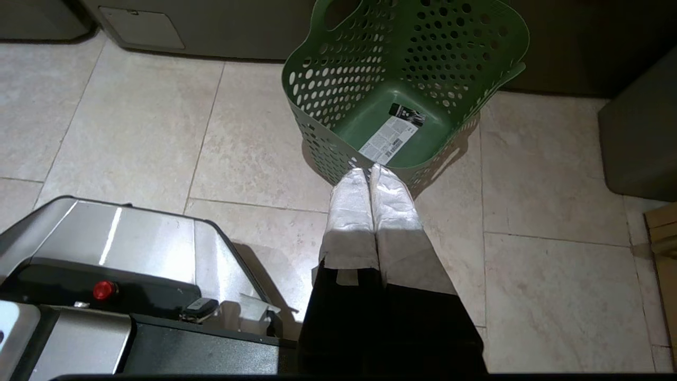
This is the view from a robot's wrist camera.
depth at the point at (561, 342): 687 mm
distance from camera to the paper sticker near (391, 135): 830 mm
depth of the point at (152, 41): 843 mm
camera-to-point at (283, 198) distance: 772 mm
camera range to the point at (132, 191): 776 mm
